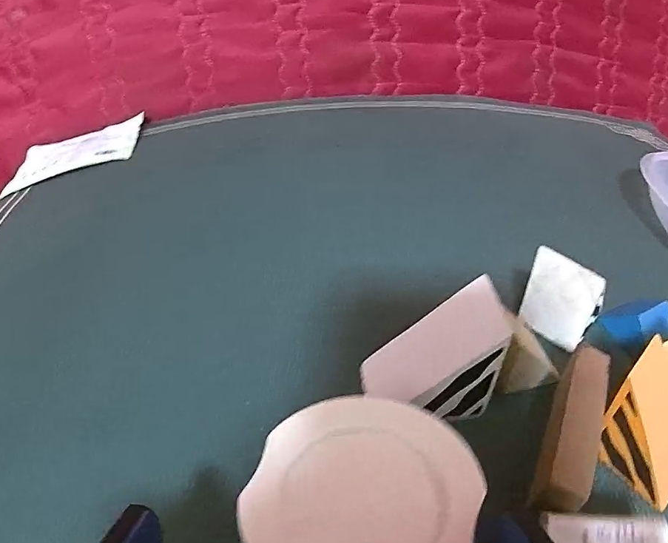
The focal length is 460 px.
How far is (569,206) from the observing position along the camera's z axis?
0.285m

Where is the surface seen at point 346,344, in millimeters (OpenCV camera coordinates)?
(5, 30, 184)

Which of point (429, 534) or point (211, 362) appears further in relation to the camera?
point (211, 362)

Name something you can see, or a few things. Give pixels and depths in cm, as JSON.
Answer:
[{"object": "blue block", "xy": [635, 321], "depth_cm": 16.8}, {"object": "round white lid-like disc", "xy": [365, 513], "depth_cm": 10.5}, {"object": "brown block", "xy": [572, 432], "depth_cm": 11.5}, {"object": "white paper", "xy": [76, 154], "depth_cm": 40.0}, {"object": "white striped block", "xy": [439, 358], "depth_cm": 14.4}]

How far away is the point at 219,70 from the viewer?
17.86 inches

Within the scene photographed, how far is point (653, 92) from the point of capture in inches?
19.58

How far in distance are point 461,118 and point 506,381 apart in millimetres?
332

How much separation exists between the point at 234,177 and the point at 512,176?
7.87 inches

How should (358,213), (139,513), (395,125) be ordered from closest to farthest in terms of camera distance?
(139,513), (358,213), (395,125)

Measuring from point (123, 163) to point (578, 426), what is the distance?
1.302 ft

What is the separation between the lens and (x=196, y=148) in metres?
0.378

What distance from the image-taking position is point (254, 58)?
452 millimetres

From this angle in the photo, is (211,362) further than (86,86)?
No

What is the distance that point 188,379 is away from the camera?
0.172m

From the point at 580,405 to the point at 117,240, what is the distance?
0.866ft

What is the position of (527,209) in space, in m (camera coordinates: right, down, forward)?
(0.124, -0.045, 0.276)

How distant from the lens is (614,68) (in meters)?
0.483

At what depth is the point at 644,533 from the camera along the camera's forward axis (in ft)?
0.299
